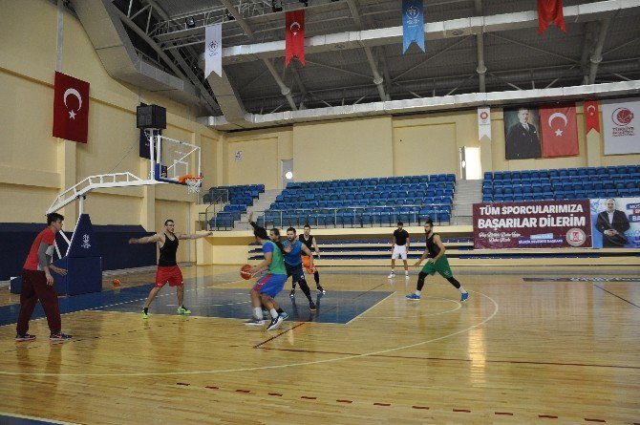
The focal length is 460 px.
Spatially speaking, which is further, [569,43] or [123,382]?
[569,43]

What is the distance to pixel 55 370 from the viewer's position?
515 centimetres

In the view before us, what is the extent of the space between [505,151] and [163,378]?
22.6 meters

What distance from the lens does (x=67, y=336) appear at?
22.2ft

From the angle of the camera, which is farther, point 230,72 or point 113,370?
point 230,72

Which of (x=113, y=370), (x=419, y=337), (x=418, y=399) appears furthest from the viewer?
(x=419, y=337)

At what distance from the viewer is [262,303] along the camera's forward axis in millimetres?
7609

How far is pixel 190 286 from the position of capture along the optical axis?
13.4 m

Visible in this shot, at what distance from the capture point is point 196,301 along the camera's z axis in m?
10.5

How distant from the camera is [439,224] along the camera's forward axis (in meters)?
19.8

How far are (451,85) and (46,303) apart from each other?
2227 centimetres

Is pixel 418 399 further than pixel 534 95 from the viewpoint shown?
No

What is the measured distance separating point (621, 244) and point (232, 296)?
1496 cm

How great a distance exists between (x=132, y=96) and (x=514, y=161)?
18959 mm

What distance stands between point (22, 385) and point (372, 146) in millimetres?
21793

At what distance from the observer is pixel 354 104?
24203 mm

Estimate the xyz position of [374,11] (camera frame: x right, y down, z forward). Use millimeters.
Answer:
(2339, -8542, 19625)

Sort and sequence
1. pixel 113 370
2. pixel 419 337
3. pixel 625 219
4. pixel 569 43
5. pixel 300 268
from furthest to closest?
pixel 569 43 → pixel 625 219 → pixel 300 268 → pixel 419 337 → pixel 113 370

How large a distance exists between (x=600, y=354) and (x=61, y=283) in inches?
463

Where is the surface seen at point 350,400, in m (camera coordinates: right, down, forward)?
(0.26, 1.64, 4.01)

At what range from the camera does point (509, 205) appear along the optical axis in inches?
736

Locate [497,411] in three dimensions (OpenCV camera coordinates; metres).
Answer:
(1.41, 1.59, 3.68)

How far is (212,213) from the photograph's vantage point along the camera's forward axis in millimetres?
24562
